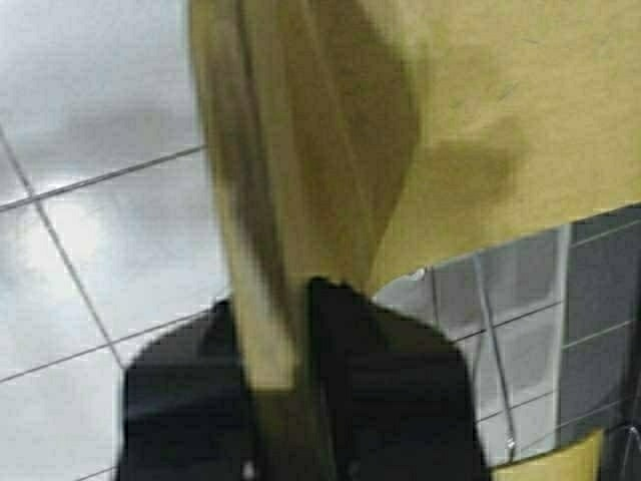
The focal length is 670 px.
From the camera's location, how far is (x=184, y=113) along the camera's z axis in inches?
33.86

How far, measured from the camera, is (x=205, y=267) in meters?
1.06

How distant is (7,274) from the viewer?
90.4 centimetres

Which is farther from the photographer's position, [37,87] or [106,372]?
[106,372]

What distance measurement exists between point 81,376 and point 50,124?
430 mm

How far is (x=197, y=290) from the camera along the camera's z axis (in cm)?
108.6

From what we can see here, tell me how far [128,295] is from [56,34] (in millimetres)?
416

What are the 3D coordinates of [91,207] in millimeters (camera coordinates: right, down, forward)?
(-316, -72, 908)

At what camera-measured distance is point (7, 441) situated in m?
1.04

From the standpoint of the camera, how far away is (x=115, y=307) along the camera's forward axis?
1.03 m

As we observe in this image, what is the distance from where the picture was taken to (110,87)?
0.82 metres

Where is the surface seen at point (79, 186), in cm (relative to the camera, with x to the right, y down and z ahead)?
(-32.5, -9.9, 88.6)

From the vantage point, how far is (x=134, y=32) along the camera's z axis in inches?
31.05

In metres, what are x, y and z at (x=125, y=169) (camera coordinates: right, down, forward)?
(-0.271, -0.125, 0.911)

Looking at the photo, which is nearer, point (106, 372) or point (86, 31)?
point (86, 31)

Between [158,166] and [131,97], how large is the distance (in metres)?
0.11

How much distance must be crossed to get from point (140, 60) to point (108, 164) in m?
0.15

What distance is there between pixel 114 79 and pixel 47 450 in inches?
24.82

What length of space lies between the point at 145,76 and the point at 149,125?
64 mm

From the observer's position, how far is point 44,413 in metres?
1.04

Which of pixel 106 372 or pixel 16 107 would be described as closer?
pixel 16 107
